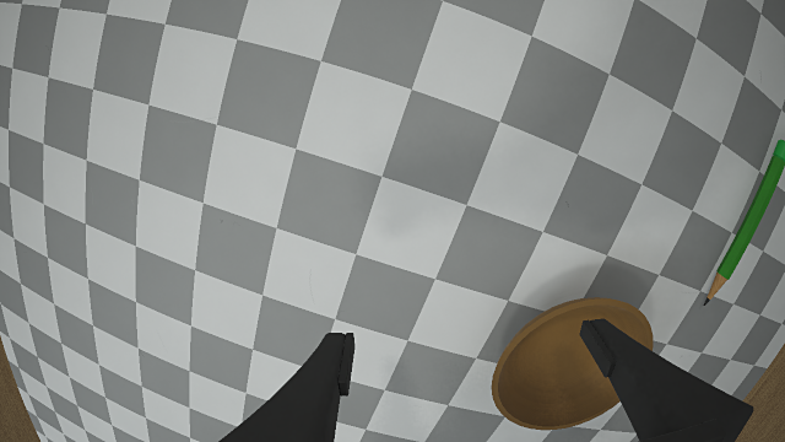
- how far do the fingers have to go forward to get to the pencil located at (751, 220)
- Counting only the direction the gripper points, the pencil located at (751, 220) is ahead of the jaw tips by 1.6 in.
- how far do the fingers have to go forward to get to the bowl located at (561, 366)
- Counting only the direction the gripper points, the bowl located at (561, 366) is ahead of the jaw tips by 1.9 in.
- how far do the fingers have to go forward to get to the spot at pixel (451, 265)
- Counting only the direction the gripper points, the spot at pixel (451, 265) is ahead of the jaw tips by 2.1 in.
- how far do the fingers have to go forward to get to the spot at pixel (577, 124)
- Counting only the direction the gripper points, the spot at pixel (577, 124) is ahead of the jaw tips by 2.0 in.
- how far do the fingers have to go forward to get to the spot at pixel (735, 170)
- Counting only the direction the gripper points, the spot at pixel (735, 170) is ahead of the jaw tips by 1.9 in.
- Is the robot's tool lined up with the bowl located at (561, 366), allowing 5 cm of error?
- no
